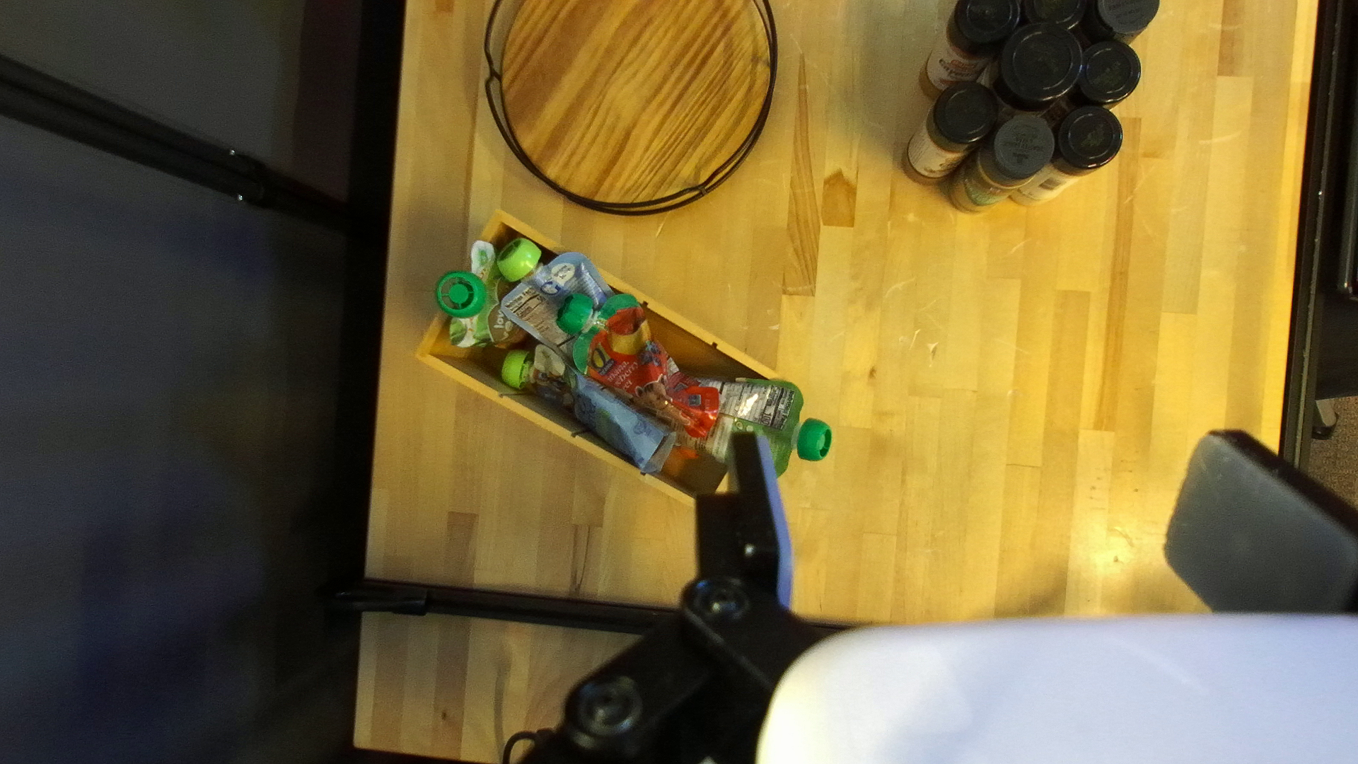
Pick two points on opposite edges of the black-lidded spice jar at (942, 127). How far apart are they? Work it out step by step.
Physical span ~ 4.0 cm
Opposite edges: (927, 114), (970, 150)
Span in the image = sqrt((970 - 927)**2 + (150 - 114)**2) = 56 px
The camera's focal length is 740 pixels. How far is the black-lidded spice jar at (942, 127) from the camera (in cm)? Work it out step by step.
Distance from the camera = focal length * physical span / span in the image = 740 * 4.0 / 56 = 52.9 cm
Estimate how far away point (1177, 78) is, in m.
0.611
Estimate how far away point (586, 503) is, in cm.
66.2
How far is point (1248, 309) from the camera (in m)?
0.608
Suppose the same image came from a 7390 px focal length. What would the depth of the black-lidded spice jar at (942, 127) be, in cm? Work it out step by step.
Distance from the camera = focal length * physical span / span in the image = 7390 * 4.0 / 56 = 527.9 cm
